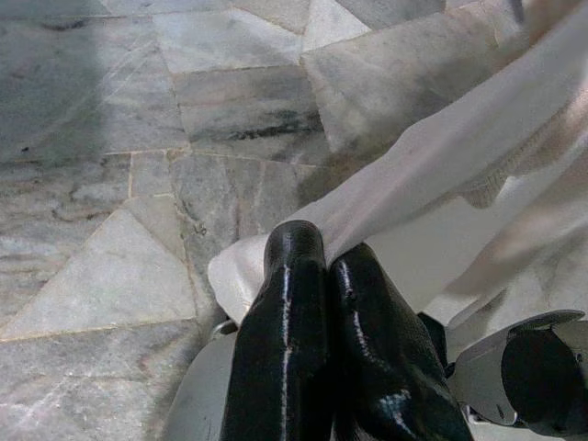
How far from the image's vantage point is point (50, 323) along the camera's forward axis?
605 millimetres

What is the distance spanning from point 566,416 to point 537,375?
0.109 feet

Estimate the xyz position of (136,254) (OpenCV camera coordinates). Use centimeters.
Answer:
(-28.0, 5.4, 64.6)

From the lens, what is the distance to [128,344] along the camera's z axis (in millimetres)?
607

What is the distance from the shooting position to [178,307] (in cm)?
62.8

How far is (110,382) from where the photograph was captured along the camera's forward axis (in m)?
0.590

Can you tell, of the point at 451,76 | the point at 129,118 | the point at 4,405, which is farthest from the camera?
the point at 451,76

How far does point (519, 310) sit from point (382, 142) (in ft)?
1.375

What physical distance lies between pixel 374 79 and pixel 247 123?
30.0 centimetres

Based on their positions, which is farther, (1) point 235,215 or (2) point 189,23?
(2) point 189,23

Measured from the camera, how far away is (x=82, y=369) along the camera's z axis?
1.940 feet

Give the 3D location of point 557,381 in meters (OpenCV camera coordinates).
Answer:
(0.209, 0.127, 0.293)

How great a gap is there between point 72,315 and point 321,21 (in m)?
0.777

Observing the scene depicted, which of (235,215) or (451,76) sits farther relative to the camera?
(451,76)

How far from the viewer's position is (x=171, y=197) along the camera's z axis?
0.680 meters

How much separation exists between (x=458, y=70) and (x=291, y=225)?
2.998 ft

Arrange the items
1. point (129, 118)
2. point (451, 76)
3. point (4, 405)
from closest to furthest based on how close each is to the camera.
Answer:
point (4, 405), point (129, 118), point (451, 76)

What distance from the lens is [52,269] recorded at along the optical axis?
0.629m

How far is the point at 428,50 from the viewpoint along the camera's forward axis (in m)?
0.843

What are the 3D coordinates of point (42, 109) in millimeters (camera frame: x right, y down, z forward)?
(-490, -221, 708)

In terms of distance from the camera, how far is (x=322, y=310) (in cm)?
6.4

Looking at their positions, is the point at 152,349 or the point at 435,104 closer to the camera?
the point at 152,349

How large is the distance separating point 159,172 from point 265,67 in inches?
12.43
